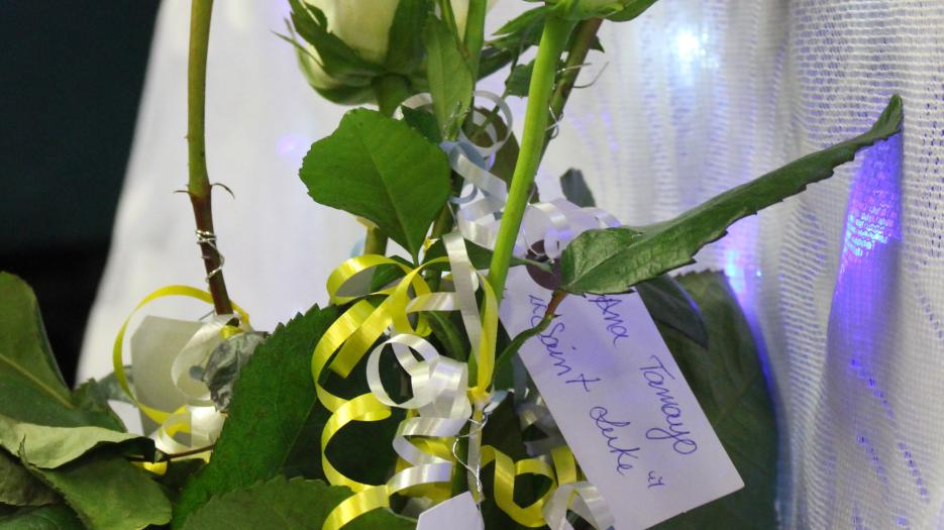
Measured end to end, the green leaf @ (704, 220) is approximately 8.8 centimetres.
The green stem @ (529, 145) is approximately 0.5 centimetres in width.
